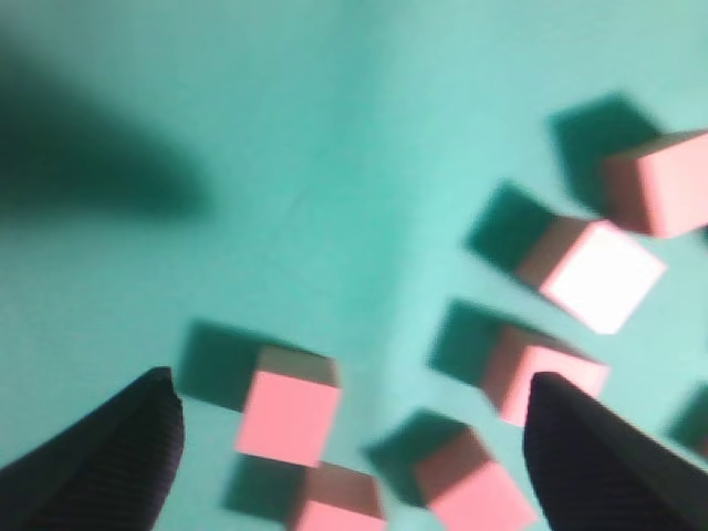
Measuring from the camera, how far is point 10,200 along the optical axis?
7.77 inches

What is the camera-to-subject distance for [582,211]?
217 mm

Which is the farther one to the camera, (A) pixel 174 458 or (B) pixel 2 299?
(B) pixel 2 299

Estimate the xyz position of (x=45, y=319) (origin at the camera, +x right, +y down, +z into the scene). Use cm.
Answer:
(-11.7, 2.8, 20.6)

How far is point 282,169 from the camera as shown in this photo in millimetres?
202

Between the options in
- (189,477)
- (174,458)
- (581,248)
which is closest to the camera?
(174,458)

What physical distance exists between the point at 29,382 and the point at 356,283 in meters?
0.131

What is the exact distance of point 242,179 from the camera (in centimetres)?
20.2

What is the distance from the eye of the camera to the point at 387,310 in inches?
8.52

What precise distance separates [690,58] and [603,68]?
1.44 inches

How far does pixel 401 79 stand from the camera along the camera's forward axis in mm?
202

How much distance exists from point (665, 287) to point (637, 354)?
1.21 inches

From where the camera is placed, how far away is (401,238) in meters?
0.211

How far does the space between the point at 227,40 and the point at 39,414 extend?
15.9 cm

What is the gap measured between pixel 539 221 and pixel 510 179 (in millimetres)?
21

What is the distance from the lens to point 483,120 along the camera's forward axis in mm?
207

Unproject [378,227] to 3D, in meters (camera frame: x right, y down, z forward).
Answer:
(0.009, -0.007, 0.210)

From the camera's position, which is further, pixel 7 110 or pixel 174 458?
pixel 7 110

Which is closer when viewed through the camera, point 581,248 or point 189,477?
point 581,248

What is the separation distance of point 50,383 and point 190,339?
56mm

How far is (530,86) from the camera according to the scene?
20.9cm

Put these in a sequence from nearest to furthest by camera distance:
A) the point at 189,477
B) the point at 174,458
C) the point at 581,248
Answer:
1. the point at 174,458
2. the point at 581,248
3. the point at 189,477

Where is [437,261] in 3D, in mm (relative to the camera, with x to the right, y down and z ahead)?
(32, 6, 215)
